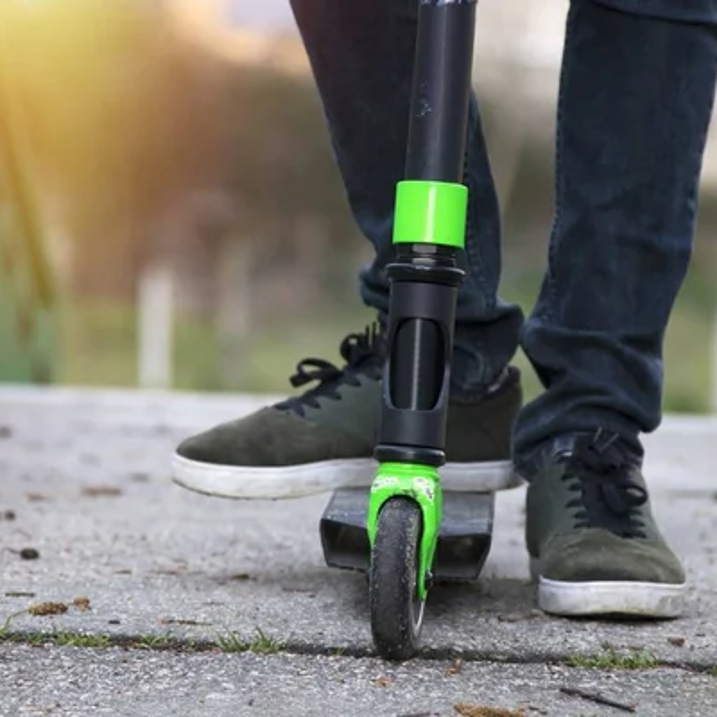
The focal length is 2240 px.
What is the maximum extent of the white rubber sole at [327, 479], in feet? Measured along its longest side, the white rubber sole at [327, 479] is about 0.9ft.
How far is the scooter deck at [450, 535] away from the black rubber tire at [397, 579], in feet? The 3D distance between the scooter deck at [450, 535] and the black rubber tire at [397, 579] comes to 0.5ft.
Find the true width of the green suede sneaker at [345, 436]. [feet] The green suede sneaker at [345, 436] measures 0.4ft across.
